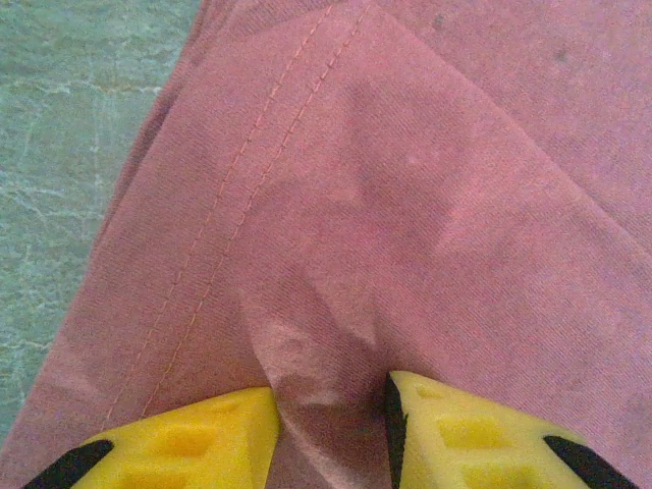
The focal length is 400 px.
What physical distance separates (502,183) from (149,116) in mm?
78

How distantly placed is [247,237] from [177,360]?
0.030m

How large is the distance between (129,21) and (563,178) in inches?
3.94

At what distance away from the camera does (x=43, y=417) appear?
0.086m

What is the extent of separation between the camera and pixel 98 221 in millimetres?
85

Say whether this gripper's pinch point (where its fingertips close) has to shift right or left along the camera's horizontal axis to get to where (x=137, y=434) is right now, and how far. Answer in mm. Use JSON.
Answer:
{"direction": "left", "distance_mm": 33}

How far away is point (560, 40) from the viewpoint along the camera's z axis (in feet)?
0.290

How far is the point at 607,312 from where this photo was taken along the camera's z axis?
0.099 meters

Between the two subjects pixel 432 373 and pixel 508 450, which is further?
pixel 432 373

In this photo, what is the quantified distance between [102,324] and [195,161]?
0.131 feet

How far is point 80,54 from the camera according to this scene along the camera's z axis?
8.0 cm

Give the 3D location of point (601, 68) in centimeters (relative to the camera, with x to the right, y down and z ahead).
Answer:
(6.4, -4.0, 9.0)

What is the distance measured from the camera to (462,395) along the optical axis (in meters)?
0.079

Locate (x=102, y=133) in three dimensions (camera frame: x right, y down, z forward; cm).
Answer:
(-4.5, -2.3, 8.2)

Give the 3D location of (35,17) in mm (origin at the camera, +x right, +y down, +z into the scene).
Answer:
(-56, -45, 78)

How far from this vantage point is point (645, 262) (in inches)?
3.87

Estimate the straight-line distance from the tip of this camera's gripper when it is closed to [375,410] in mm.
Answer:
12

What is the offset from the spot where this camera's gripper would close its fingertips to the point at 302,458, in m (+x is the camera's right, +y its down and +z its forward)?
(-0.006, 0.015, 0.000)

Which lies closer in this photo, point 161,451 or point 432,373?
point 161,451

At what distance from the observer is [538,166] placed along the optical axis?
91 mm

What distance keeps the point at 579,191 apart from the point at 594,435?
6.3cm

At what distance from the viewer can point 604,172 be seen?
0.308ft

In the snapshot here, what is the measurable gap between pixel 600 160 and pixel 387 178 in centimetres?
5.2
